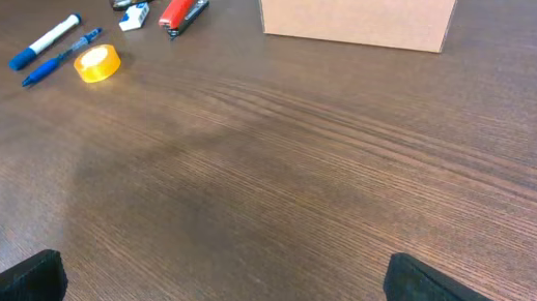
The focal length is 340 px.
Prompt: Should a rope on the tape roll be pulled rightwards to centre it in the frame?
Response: yes

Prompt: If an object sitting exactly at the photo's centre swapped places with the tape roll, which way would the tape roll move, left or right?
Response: right

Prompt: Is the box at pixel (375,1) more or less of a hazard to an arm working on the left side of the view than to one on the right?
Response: less

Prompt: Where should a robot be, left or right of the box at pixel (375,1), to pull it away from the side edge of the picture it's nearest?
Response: left

